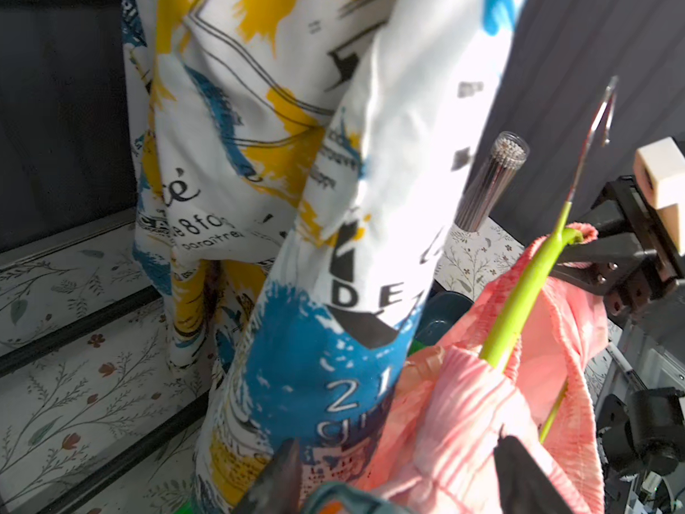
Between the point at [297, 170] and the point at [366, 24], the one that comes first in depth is the point at [366, 24].
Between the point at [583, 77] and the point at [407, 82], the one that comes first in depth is the point at [407, 82].
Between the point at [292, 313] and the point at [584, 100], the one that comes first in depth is the point at [292, 313].
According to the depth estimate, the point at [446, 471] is 11.9 cm from the camera.
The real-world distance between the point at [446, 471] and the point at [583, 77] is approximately 73.5 cm.
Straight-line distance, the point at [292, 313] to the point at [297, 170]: 5.0 cm.
